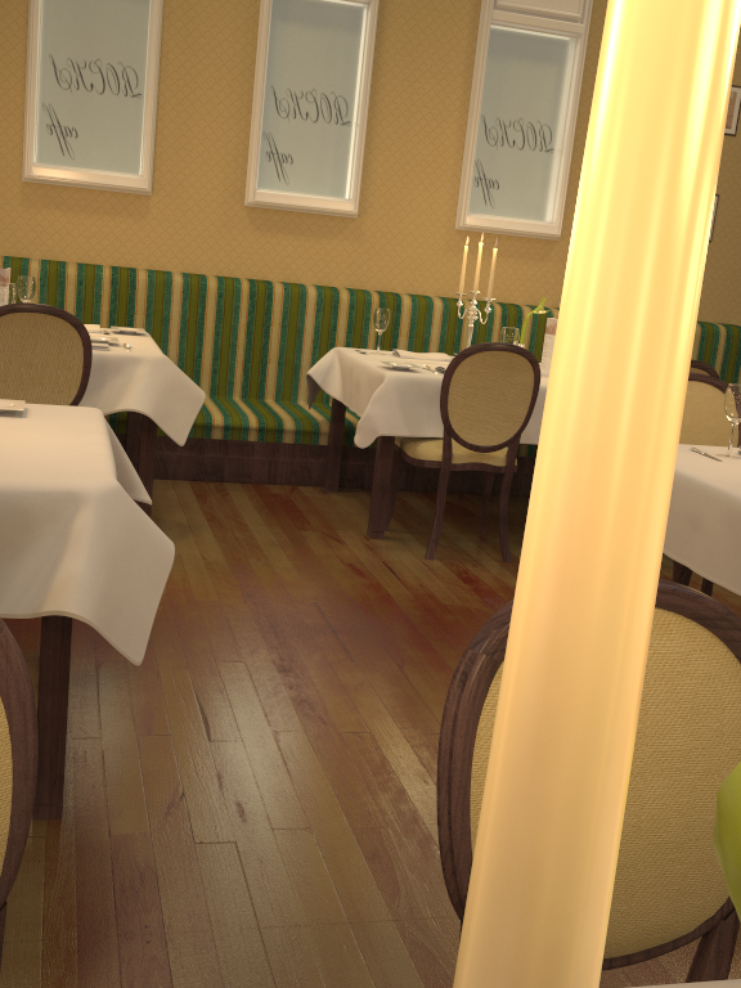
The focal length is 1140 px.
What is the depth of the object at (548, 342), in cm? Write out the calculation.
Edge pixels: (552, 317), (543, 375)
True size ≈ 28.8 cm
Size in the image = √((552 - 543)² + (375 - 317)²) = 59 px
Distance = focal length × true size / size in the image = 1140 × 28.8 / 59 = 556.5 cm
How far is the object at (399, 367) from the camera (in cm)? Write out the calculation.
Edge pixels: (382, 366), (421, 368)
True size ≈ 17.4 cm
Size in the image = √((421 - 382)² + (368 - 366)²) = 39 px
Distance = focal length × true size / size in the image = 1140 × 17.4 / 39 = 508.6 cm
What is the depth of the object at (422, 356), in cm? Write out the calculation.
Edge pixels: (389, 353), (452, 358)
True size ≈ 32.0 cm
Size in the image = √((452 - 389)² + (358 - 353)²) = 63 px
Distance = focal length × true size / size in the image = 1140 × 32.0 / 63 = 579.0 cm
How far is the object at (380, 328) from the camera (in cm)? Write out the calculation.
Edge pixels: (383, 306), (379, 352)
True size ≈ 23.3 cm
Size in the image = √((383 - 379)² + (352 - 306)²) = 46 px
Distance = focal length × true size / size in the image = 1140 × 23.3 / 46 = 577.4 cm
